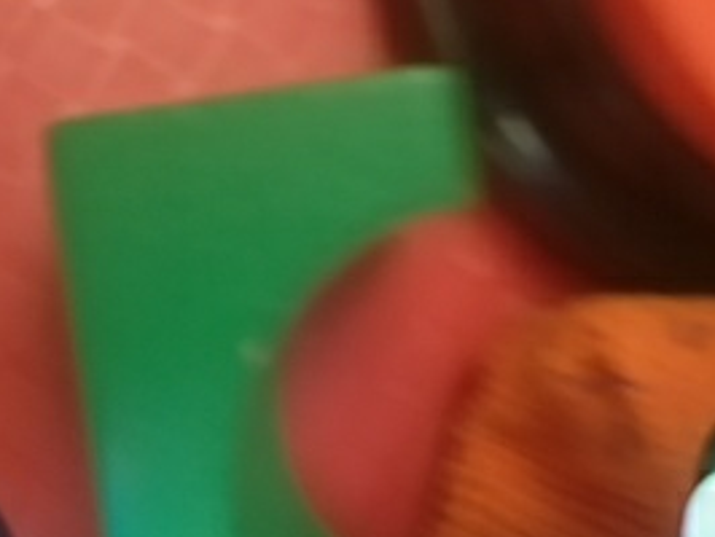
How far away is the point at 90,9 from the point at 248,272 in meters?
0.044

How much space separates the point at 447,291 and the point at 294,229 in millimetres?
38

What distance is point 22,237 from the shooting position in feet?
0.294

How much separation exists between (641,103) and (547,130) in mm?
10

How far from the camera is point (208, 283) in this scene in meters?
0.063

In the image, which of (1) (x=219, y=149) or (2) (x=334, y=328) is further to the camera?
(2) (x=334, y=328)

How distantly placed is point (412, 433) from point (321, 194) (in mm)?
42

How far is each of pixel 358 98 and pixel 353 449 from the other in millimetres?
45

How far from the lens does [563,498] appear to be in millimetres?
86

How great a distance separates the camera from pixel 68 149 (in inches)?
2.47

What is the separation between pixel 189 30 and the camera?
0.095m

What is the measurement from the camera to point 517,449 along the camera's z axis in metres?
0.087

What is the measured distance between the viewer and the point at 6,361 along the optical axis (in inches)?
3.50

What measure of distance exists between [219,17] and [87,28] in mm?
14

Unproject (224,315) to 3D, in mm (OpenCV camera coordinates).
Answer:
(-9, 3, 63)

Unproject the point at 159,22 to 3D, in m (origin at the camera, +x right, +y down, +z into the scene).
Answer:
(-0.021, -0.026, 0.094)

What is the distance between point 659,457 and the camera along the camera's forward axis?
0.255 feet

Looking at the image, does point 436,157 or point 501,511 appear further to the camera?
point 501,511

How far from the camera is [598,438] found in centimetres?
8.1

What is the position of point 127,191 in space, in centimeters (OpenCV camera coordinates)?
(-1.6, -0.5, 6.3)
